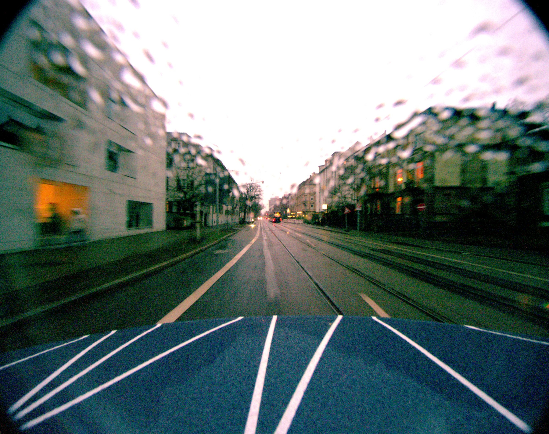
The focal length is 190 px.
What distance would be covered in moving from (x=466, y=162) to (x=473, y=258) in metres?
18.9

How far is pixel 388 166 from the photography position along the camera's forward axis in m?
27.4

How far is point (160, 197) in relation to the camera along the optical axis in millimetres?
18059

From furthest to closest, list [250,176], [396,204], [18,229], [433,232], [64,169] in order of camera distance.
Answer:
[250,176] → [396,204] → [433,232] → [18,229] → [64,169]

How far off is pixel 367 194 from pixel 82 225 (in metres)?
31.4

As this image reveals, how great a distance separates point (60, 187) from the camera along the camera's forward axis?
33.0ft

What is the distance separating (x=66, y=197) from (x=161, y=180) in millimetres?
8174

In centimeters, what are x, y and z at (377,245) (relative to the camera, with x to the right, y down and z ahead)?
(648, 164, 1229)

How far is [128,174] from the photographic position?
14086 mm

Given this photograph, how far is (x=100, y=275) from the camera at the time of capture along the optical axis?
5.55 metres

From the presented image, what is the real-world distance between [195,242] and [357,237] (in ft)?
48.9

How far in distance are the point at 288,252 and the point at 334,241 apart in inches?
228

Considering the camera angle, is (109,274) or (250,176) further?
(250,176)

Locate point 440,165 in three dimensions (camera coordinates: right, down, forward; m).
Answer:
(17.77, -5.78, 20.81)

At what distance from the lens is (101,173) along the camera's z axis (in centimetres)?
1141

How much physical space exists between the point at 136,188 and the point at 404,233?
2454 centimetres

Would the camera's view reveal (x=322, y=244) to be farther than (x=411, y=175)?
No

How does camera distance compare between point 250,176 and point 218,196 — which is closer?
point 218,196

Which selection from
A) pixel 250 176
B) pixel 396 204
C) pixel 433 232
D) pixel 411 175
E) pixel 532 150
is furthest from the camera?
pixel 250 176

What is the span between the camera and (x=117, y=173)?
1457cm

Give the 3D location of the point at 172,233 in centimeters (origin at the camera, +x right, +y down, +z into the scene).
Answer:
(-924, 126, 1725)

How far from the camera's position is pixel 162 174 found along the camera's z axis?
1841cm

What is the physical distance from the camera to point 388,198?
27.5m
